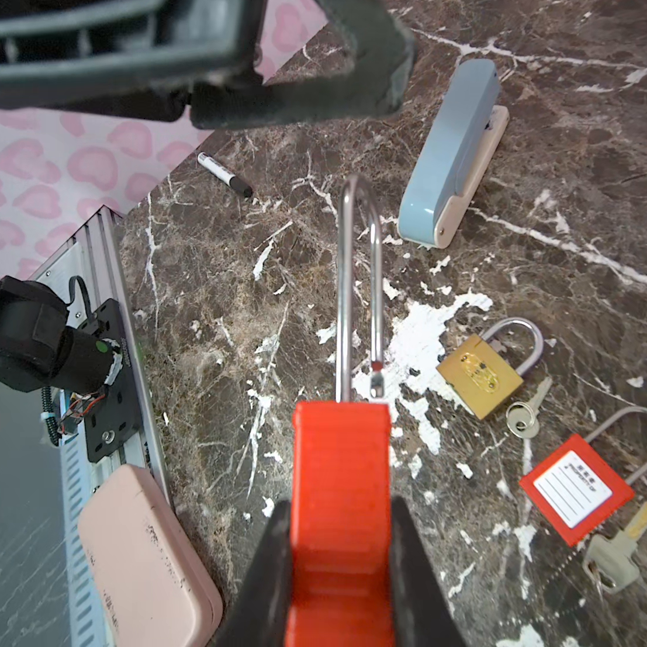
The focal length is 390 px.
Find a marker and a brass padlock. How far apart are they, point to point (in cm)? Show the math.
Marker: pixel (238, 185), depth ~ 50.4 cm
Brass padlock: pixel (484, 377), depth ~ 27.4 cm
Difference across the image ~ 29.4 cm
Depth difference = 50.4 - 27.4 = 23.0 cm
Total distance = sqrt(difference across the image**2 + depth difference**2) = sqrt(29.4**2 + 23.0**2) = 37.3 cm
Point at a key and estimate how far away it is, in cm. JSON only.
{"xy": [608, 565], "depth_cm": 21.9}
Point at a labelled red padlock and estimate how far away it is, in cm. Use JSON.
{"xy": [573, 487], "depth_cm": 22.5}
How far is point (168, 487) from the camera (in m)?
0.376
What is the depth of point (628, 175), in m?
0.304
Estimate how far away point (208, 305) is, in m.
0.455
